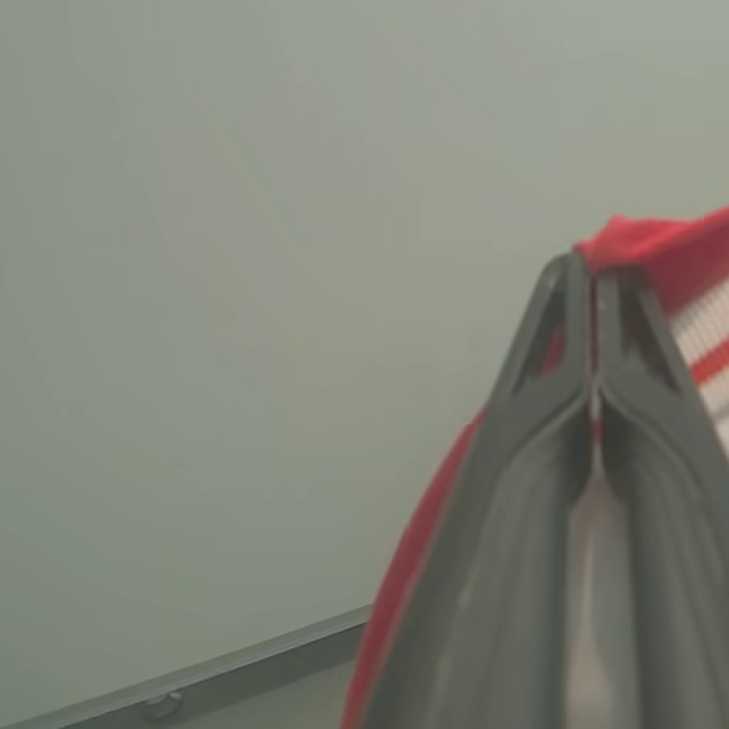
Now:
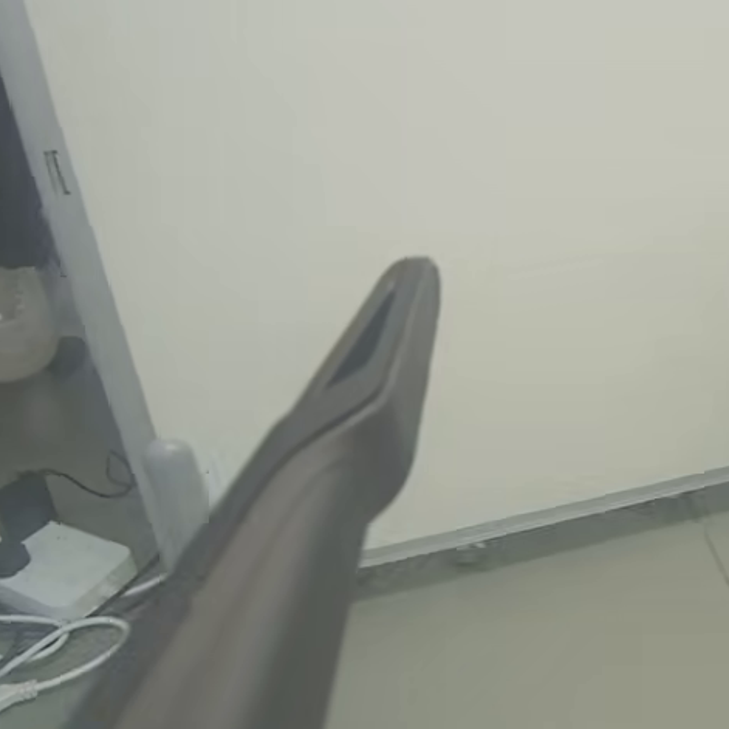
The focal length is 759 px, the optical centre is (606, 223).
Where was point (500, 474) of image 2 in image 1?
[195, 614]
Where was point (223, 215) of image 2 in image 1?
out of view
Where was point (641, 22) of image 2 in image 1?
[339, 159]
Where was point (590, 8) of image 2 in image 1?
[288, 146]
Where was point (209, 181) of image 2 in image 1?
out of view
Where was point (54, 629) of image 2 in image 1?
out of view
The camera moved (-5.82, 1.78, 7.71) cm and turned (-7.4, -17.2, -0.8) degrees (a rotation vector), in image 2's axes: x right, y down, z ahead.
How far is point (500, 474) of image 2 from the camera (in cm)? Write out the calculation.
Same point in image 1: (195, 614)
Lens distortion: too large to triangulate
Estimated depth ≈ 74.6 cm
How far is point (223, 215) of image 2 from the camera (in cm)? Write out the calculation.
Same point in image 1: out of view, so can't triangulate
Estimated depth ≈ 59.6 cm
